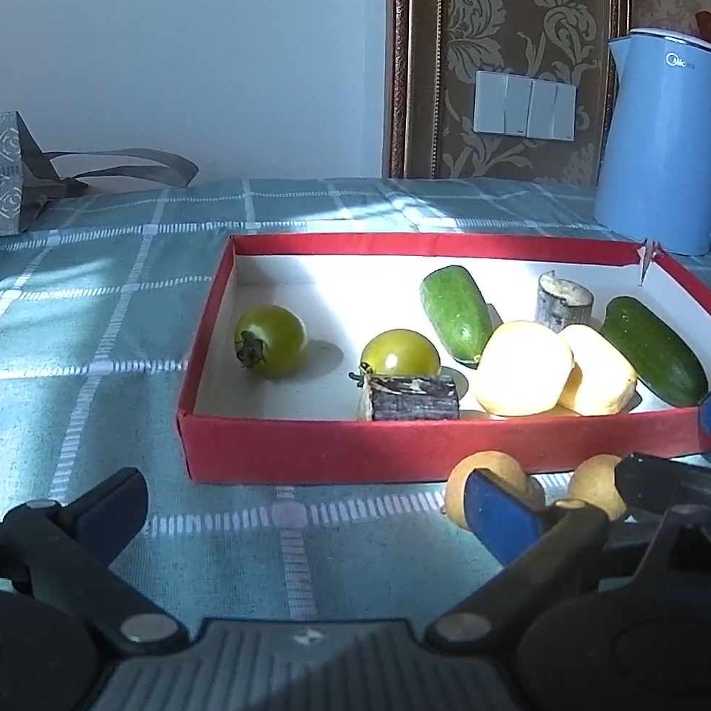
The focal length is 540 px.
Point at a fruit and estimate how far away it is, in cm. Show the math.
Location: (453, 301)
Opposite edges: (433, 329), (485, 303)
Size in pixels = sqrt((485 - 433)^2 + (329 - 303)^2) = 58 px
Real size: about 3.0 cm
Distance from the camera = focal length * real size / size in pixels = 540 * 3.0 / 58 = 27.9 cm
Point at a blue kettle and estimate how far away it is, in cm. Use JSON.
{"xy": [664, 188], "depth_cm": 43.8}
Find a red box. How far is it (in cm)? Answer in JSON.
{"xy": [353, 285], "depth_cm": 33.5}
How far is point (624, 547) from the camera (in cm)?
7.8
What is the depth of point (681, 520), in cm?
7.6
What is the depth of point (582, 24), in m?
0.615
